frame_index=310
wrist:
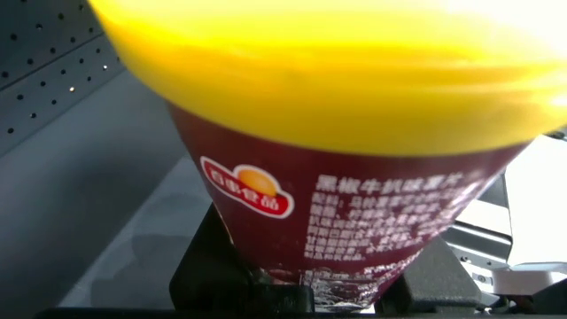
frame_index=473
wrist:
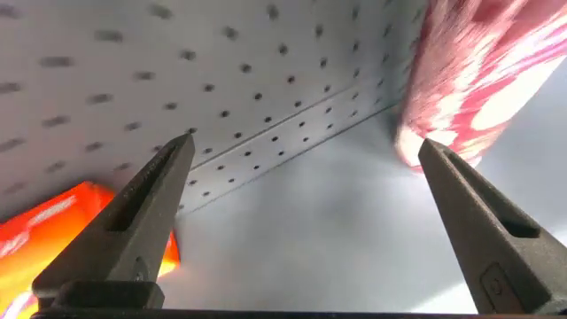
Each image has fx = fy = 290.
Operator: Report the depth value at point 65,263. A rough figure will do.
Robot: Around 7 cm.
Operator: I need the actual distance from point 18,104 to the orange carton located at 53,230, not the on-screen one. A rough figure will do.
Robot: approx 8 cm
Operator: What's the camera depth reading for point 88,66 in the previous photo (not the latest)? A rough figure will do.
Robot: It's about 34 cm away.
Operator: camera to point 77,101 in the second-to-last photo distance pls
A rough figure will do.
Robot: Maybe 34 cm.
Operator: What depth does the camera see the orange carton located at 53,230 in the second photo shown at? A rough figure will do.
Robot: The orange carton located at 53,230 in the second photo shown sits about 17 cm away.
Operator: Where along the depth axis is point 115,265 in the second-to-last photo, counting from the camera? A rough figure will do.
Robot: The camera is 23 cm from point 115,265 in the second-to-last photo.
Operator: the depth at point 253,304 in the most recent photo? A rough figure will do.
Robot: 21 cm.
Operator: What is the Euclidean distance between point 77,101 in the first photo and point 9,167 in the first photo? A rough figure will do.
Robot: Straight line: 10 cm.
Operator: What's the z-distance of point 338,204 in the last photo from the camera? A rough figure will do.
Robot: Its depth is about 24 cm.
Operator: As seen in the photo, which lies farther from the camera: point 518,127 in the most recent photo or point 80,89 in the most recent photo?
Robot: point 518,127 in the most recent photo
